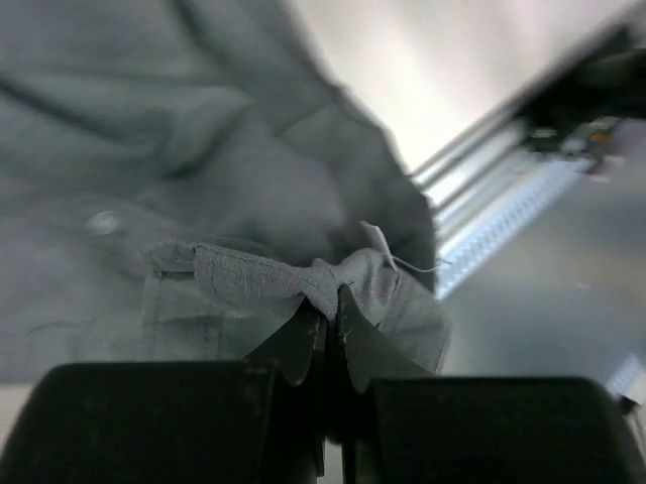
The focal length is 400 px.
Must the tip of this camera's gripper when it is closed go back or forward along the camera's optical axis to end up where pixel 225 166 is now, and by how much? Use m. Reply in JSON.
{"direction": "forward", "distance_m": 0.100}

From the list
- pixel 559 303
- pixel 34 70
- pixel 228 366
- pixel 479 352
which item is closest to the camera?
pixel 228 366

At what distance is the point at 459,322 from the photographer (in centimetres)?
43.7

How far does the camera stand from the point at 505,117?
1.347 feet

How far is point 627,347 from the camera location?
61.0 centimetres

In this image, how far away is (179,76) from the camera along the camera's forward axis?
9.79 inches

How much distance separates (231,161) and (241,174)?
0.012m

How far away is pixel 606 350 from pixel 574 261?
0.184 metres

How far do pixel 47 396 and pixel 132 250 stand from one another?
0.782 ft

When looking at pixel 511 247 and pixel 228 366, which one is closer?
pixel 228 366

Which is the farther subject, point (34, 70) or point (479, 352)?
point (479, 352)

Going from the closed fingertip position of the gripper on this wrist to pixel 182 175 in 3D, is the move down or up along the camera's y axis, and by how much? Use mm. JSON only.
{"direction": "up", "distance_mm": 62}

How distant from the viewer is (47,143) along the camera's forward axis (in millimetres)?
231

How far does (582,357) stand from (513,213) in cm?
28.2

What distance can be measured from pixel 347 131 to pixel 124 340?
0.207 metres

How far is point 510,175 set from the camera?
42.8cm

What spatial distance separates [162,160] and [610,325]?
640 mm

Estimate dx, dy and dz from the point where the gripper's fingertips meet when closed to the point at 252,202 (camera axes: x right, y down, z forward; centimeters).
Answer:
(-4.6, -4.4, 8.9)

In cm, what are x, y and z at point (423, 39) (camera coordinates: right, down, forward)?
(8.5, -18.2, 35.1)

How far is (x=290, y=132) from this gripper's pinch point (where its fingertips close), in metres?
0.161

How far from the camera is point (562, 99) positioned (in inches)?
16.91

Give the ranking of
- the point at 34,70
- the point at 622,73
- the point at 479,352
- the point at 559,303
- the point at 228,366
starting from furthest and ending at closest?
the point at 559,303 > the point at 479,352 > the point at 622,73 > the point at 34,70 > the point at 228,366

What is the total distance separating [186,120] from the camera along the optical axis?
0.244 meters

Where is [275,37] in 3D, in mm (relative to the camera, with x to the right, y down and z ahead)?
(-37, -143, 273)

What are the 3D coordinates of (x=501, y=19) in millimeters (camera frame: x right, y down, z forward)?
(171, -221, 385)

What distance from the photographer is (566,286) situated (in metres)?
0.512
